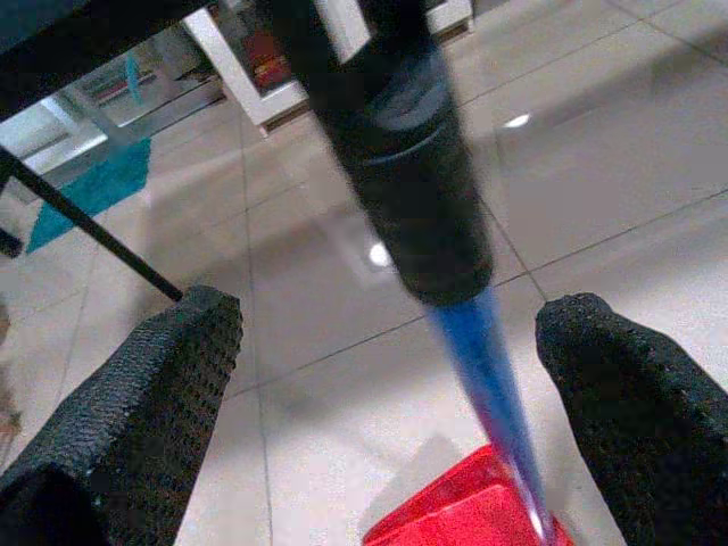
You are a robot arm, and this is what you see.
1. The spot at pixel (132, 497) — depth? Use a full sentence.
Seen from the camera, the spot at pixel (132, 497) lies at a depth of 6.2 cm.
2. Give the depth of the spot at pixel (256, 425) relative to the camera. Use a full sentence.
The photo places the spot at pixel (256, 425) at a depth of 83.9 cm.
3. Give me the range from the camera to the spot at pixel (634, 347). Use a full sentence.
Seen from the camera, the spot at pixel (634, 347) lies at a depth of 7.2 cm.
